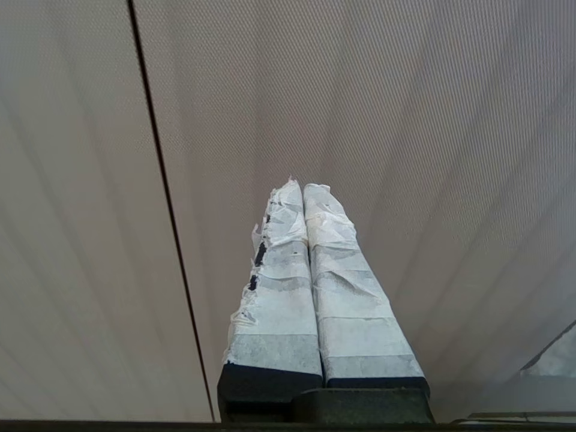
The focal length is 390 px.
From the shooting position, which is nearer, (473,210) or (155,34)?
(155,34)

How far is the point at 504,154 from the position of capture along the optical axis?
1.124ft

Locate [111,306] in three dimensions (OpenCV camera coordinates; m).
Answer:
(-0.237, 0.122, 0.509)

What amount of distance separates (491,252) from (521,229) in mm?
40

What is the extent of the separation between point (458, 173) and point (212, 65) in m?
0.23

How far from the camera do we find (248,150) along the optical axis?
0.34 m

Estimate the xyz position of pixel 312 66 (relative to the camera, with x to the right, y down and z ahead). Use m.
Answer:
(0.018, -0.112, 0.295)

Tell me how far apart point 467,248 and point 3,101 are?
0.46 metres

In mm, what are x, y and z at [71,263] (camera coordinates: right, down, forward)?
(-255, 56, 444)

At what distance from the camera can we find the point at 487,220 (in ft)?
1.31

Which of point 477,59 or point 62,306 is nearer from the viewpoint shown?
point 477,59

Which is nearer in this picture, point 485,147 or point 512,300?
point 485,147

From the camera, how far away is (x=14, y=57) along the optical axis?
278 millimetres

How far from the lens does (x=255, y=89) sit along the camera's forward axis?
0.31m

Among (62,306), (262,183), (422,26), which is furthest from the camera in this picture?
(62,306)

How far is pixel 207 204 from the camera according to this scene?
38.7 centimetres

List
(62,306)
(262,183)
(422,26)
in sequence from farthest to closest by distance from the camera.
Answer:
(62,306) → (262,183) → (422,26)

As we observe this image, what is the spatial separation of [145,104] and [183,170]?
70mm

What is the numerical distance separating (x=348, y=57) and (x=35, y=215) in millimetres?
341

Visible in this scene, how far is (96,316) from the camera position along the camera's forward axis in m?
0.53

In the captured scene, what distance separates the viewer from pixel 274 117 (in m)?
0.32

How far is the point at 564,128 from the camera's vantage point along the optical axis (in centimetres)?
32.5

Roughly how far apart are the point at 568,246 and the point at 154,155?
429 mm
